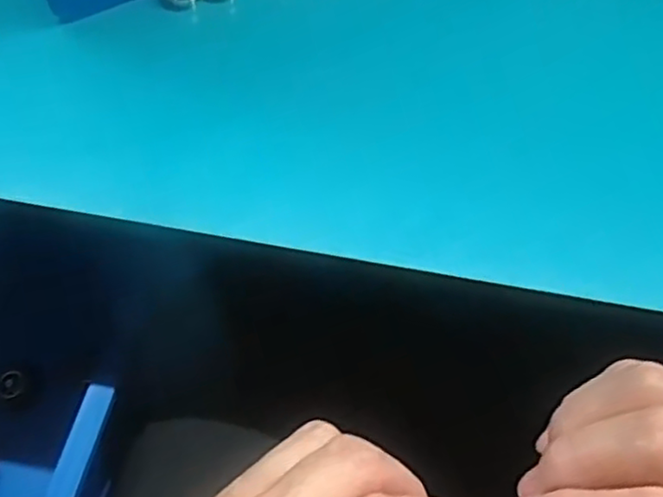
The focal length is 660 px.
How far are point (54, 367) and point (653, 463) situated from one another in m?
0.474

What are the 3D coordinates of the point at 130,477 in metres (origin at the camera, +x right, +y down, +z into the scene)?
(-0.133, 0.150, 0.434)

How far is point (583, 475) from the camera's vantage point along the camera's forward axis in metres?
0.193

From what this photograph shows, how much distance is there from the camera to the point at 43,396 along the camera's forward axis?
1.728 ft

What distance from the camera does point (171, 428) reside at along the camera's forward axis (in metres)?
0.451

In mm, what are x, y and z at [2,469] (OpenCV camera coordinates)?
(-256, 171, 503)

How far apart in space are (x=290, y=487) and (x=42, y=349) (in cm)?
42.4

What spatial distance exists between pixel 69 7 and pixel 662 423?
1.287 feet

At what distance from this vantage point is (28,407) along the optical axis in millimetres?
522

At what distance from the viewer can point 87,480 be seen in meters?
0.405

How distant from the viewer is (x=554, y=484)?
0.657 ft

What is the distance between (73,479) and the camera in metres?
0.401

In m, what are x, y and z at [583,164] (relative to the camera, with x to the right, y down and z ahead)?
(0.277, -0.094, 0.746)

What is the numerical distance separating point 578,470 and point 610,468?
1.0 centimetres

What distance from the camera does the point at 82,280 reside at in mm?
560

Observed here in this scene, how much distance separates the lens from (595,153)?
0.736 meters
